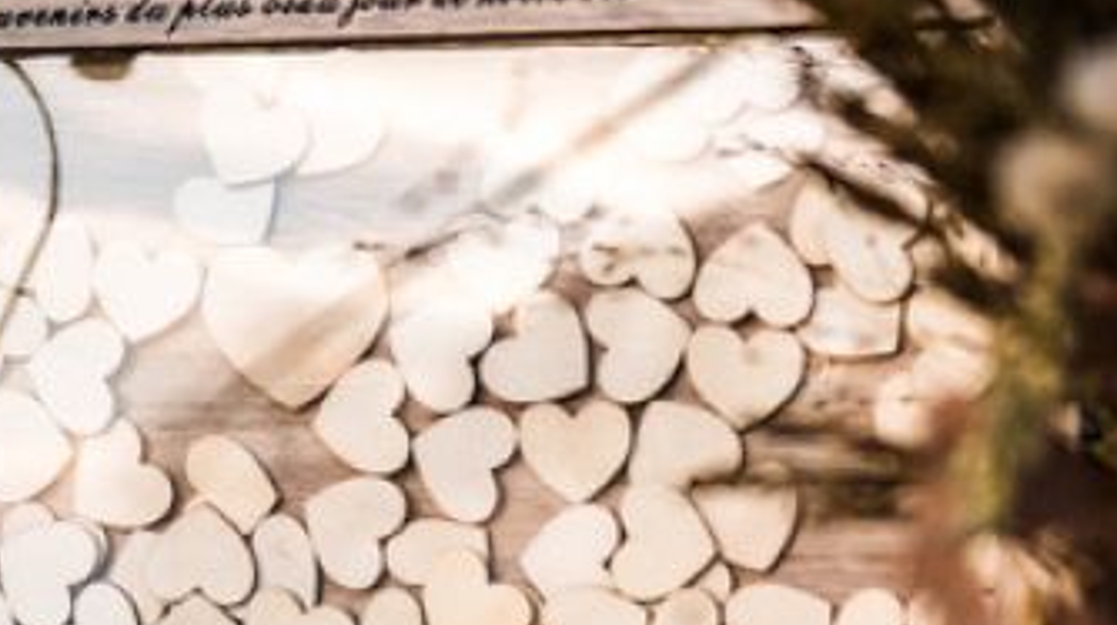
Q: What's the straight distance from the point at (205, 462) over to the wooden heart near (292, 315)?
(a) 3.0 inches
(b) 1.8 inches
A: b
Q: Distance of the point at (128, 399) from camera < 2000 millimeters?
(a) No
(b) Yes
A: b
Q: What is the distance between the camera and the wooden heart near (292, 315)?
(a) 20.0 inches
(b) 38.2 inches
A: b
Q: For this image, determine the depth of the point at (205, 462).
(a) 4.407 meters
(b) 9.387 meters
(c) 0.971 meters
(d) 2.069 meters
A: c
